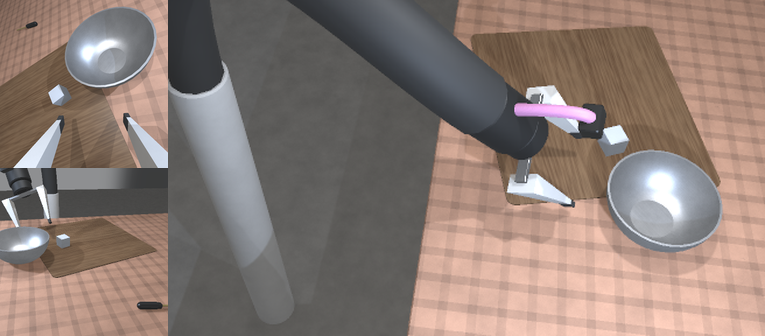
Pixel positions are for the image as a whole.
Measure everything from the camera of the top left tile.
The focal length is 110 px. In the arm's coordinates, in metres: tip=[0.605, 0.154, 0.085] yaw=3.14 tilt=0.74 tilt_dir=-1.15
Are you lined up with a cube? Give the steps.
Cube: pixel (59, 95)
Going straight down, the gripper lands at: (100, 119)
Error right in the image ≈ -0.074 m
Error up in the image ≈ 0.048 m
Image right, in the arm's axes = (cos(yaw), sin(yaw)) = (cos(3.14), sin(3.14)) = (-1.000, 0.002)
Image up, in the arm's axes = (-sin(yaw), cos(yaw)) = (-0.002, -1.000)
Move = error right × image right + error up × image up = -0.074 × (-1.000, 0.002) + 0.048 × (-0.002, -1.000) = (0.074, -0.048) m
New position = tip + move = (0.605, 0.154) + (0.074, -0.048) = (0.679, 0.106) m
Length of the move = √(0.074² + (-0.048)²) = 0.088 m
Lined up (within 0.02 m)? 0.088 ≥ 0.02, so no
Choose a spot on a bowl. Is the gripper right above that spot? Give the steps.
Bowl: pixel (111, 47)
Going straight down, the gripper lands at: (100, 119)
Error right in the image ≈ 0.035 m
Error up in the image ≈ 0.148 m
Image right, in the arm's axes = (cos(yaw), sin(yaw)) = (cos(3.14), sin(3.14)) = (-1.000, 0.002)
Image up, in the arm's axes = (-sin(yaw), cos(yaw)) = (-0.002, -1.000)
Move = error right × image right + error up × image up = 0.035 × (-1.000, 0.002) + 0.148 × (-0.002, -1.000) = (-0.035, -0.148) m
New position = tip + move = (0.605, 0.154) + (-0.035, -0.148) = (0.570, 0.006) m
Length of the move = √((-0.035)² + (-0.148)²) = 0.152 m
Lined up (within 0.02 m)? 0.152 ≥ 0.02, so no
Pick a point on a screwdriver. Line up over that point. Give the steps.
Screwdriver: pixel (29, 25)
Going straight down, the gripper lands at: (100, 119)
Error right in the image ≈ -0.245 m
Error up in the image ≈ 0.332 m
Image right, in the arm's axes = (cos(yaw), sin(yaw)) = (cos(3.14), sin(3.14)) = (-1.000, 0.002)
Image up, in the arm's axes = (-sin(yaw), cos(yaw)) = (-0.002, -1.000)
Move = error right × image right + error up × image up = -0.245 × (-1.000, 0.002) + 0.332 × (-0.002, -1.000) = (0.244, -0.332) m
New position = tip + move = (0.605, 0.154) + (0.244, -0.332) = (0.849, -0.178) m
Length of the move = √(0.244² + (-0.332)²) = 0.412 m
Lined up to begin with (within 0.02 m)? 0.412 ≥ 0.02, so no
